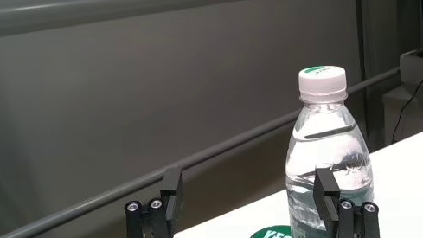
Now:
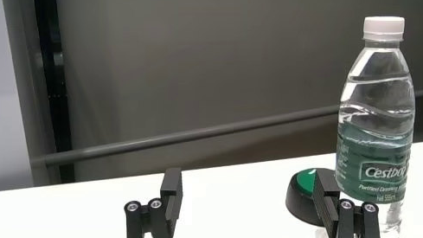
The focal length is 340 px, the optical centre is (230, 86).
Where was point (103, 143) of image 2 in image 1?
[24, 221]
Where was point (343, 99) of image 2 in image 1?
[292, 174]
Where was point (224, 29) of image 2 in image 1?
[145, 64]
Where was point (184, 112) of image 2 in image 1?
[117, 162]
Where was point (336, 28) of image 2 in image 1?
[261, 40]
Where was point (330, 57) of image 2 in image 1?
[261, 70]
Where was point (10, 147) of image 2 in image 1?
out of view
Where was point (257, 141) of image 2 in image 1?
[203, 172]
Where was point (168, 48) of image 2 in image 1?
[84, 97]
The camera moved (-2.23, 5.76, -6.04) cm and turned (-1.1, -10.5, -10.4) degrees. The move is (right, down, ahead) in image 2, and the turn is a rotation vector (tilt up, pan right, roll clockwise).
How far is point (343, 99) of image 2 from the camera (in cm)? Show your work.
Same point in image 1: (292, 174)
Lens distortion: small
With the camera's turn undone = (292, 174) rotated by (1.1, 10.5, 10.4) degrees = (341, 187)
Shift in y = 187 − 99 = 88 px
Pixels from centre = 187 − 86 = 101 px
Depth = (focal length × move down − pixels from centre × move ahead) ÷ shift = (340 × 5.76 − 101 × (-6.04)) ÷ 88 = (1958.4 − (-610.04)) ÷ 88 = 2568.44 ÷ 88 = 29.2 cm
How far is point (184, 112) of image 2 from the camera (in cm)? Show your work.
Same point in image 1: (117, 162)
Lens distortion: small
With the camera's turn undone = (117, 162) rotated by (1.1, 10.5, 10.4) degrees = (172, 137)
Shift in y = 137 − 112 = 25 px
Pixels from centre = 137 − 86 = 51 px
Depth = (focal length × move down − pixels from centre × move ahead) ÷ shift = (340 × 5.76 − 51 × (-6.04)) ÷ 25 = (1958.4 − (-308.04)) ÷ 25 = 2266.44 ÷ 25 = 90.7 cm
